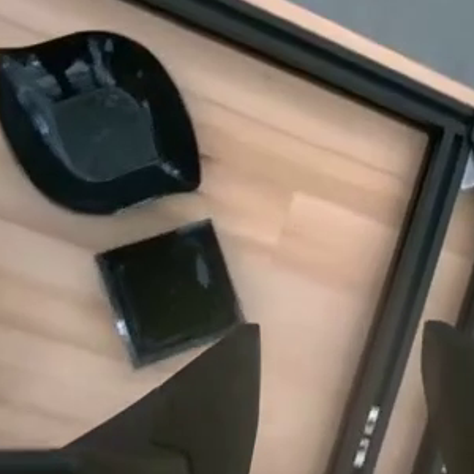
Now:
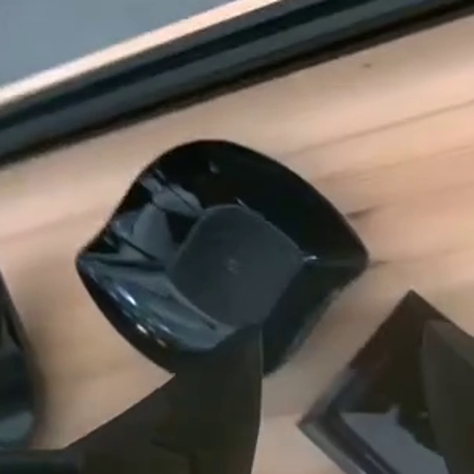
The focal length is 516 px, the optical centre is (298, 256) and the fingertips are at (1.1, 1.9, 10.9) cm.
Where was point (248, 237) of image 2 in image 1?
[125, 123]
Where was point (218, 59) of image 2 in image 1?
[203, 10]
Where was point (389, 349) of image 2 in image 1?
[178, 245]
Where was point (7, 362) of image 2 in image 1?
out of view
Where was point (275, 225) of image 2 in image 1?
[153, 130]
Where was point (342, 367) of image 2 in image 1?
[139, 240]
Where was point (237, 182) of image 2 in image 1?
[149, 92]
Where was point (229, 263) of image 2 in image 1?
[104, 130]
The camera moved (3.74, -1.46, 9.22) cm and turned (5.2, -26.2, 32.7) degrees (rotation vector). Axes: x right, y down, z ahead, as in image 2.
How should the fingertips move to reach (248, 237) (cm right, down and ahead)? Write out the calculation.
Match in image 1: (125, 123)
Lens distortion: small
With the camera's turn undone = (125, 123) rotated by (-5.2, 26.2, -32.7) degrees = (328, 219)
Shift in x = 328 − 248 = 80 px
Pixels from centre = 328 − 298 = 30 px
Depth = (focal length × move right − pixels from centre × move ahead) / shift = (516 × 3.74 − 30 × 9.22) / 80 = (1929.84 − 276.6) / 80 = 1653.24 / 80 = 20.7 cm
Right of the camera = (x − centre x) × depth / focal length = (248 − 298) × 20.7 / 516 = -2.0 cm
Down from the camera = (y − centre y) × depth / focal length = (237 − 256) × 20.7 / 516 = -0.8 cm
From the fingertips = (right, down, depth) − fingertips = (-2.0, -0.8, 20.7) − (1.1, 1.9, 10.9) = (-3.1, -2.7, 9.8) cm
Would closing now pinch that exact spot? no
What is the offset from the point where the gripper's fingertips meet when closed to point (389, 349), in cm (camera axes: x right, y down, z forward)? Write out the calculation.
Match in image 1: (178, 245)
Lens distortion: small
With the camera's turn undone = (178, 245) rotated by (-5.2, 26.2, -32.7) degrees = (432, 290)
Shift in y = 290 − 349 = -59 px
Pixels from centre = 290 − 256 = 34 px
Depth = (focal length × move down − pixels from centre × move ahead) / shift = (516 × (-1.46) − 34 × 9.22) / (-59) = (-753.36 − 313.48) / (-59) = -1066.84 / (-59) = 18.1 cm
Right of the camera = (x − centre x) × depth / focal length = (389 − 298) × 18.1 / 516 = 3.2 cm
Down from the camera = (y − centre y) × depth / focal length = (349 − 256) × 18.1 / 516 = 3.3 cm
From the fingertips = (right, down, depth) − fingertips = (3.2, 3.3, 18.1) − (1.1, 1.9, 10.9) = (2.1, 1.4, 7.2) cm
Would closing now pinch that exact spot? no
